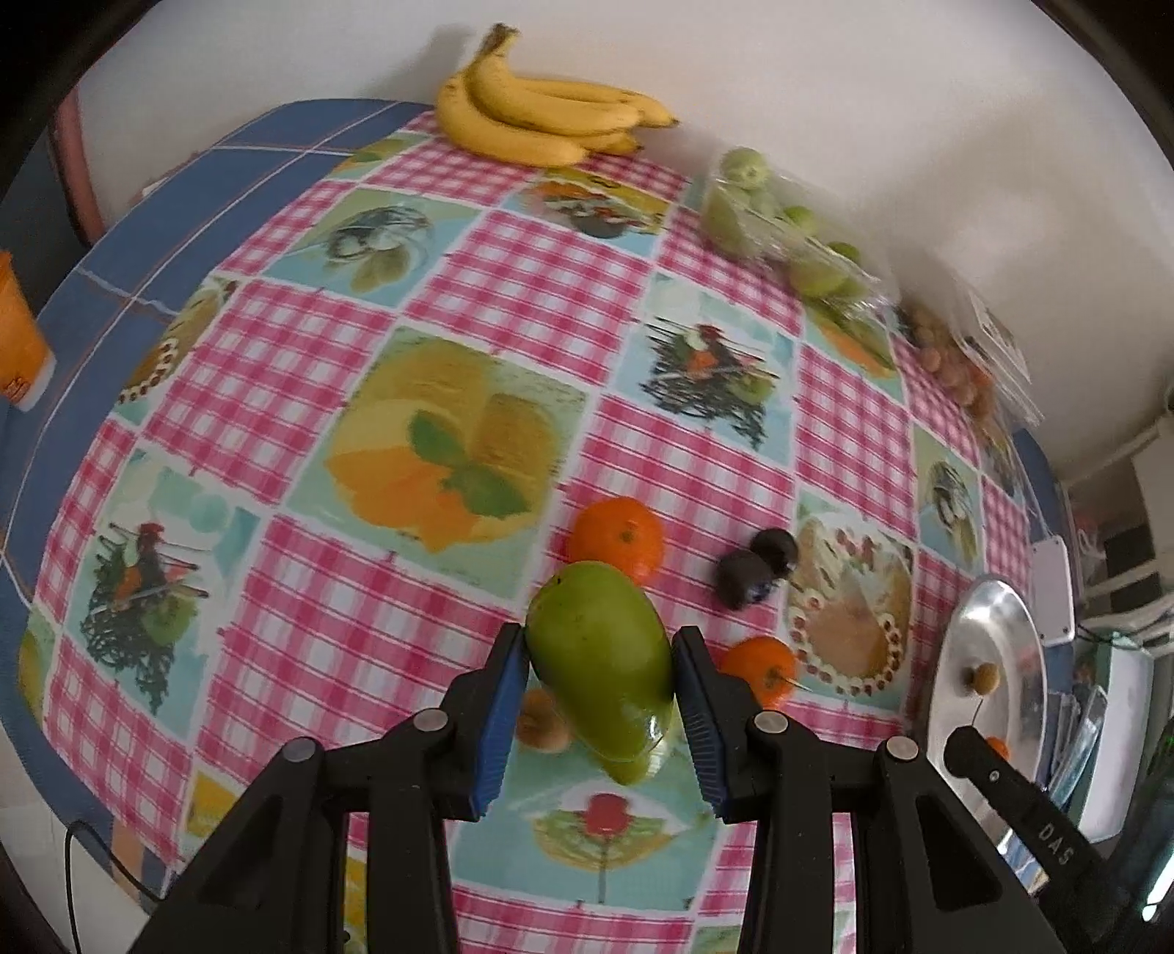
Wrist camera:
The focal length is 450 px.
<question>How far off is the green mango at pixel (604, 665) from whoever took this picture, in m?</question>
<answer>around 0.097 m</answer>
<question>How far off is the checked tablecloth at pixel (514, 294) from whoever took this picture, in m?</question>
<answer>around 0.239 m</answer>
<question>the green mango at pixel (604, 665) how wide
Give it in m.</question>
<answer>around 0.031 m</answer>
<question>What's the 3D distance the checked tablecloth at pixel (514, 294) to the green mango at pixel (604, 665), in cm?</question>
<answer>around 22.2 cm</answer>
